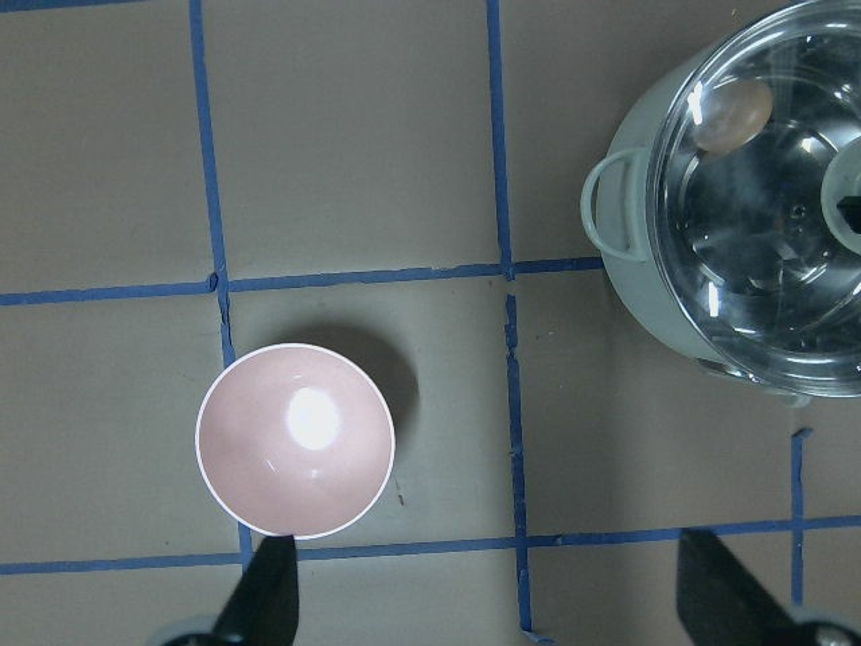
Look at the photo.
Gripper-view vertical move to the lid:
up
the pink bowl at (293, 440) offset from the gripper tips along pointing direction:
36 cm
lateral move to align with the lid:
right: 23 cm
lateral correction for the pink bowl:
left: 13 cm
